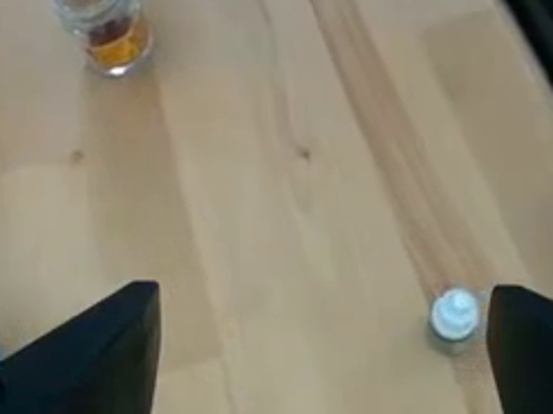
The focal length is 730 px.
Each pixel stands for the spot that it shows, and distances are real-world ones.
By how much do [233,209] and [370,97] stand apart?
9.1 centimetres

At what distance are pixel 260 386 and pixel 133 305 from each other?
0.233 meters

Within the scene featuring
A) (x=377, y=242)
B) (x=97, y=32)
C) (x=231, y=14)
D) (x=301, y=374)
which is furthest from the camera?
(x=231, y=14)

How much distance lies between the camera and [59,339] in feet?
0.272

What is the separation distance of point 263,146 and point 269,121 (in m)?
0.015

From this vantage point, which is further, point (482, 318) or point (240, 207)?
point (240, 207)

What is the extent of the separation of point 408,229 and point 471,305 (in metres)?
0.068

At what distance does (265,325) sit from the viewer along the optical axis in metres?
0.331

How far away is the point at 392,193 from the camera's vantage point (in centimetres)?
34.9

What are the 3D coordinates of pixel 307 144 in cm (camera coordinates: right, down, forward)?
(1.5, -3.2, 36.6)

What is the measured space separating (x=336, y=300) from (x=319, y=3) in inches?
6.78

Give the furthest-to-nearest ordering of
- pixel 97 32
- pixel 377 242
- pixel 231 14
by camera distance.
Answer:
1. pixel 231 14
2. pixel 97 32
3. pixel 377 242

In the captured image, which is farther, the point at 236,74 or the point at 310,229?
the point at 236,74

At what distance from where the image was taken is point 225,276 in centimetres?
34.3

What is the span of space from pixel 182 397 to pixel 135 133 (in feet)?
0.466

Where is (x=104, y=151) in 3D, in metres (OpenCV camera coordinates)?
(-0.092, -0.030, 0.381)

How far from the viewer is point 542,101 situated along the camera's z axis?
0.359m

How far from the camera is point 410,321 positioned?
0.323 meters

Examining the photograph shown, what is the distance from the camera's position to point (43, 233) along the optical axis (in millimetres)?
366

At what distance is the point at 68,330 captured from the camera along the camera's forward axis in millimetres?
86

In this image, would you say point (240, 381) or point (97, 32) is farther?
point (97, 32)

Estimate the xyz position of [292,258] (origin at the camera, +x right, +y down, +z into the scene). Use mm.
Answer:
(7, 24, 342)

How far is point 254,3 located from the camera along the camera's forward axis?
16.11 inches
